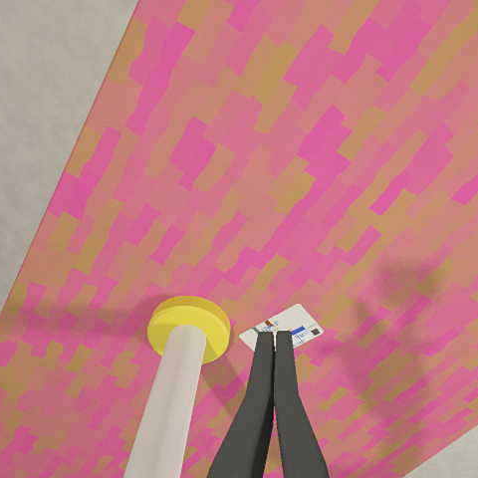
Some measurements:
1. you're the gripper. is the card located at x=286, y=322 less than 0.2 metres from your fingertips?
no
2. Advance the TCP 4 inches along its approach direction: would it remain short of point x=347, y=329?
yes
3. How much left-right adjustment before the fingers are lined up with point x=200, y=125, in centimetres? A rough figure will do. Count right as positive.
-7
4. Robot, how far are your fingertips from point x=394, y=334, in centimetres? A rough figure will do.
39
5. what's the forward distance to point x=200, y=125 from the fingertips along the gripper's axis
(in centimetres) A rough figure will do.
26
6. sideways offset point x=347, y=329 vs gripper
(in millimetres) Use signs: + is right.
69
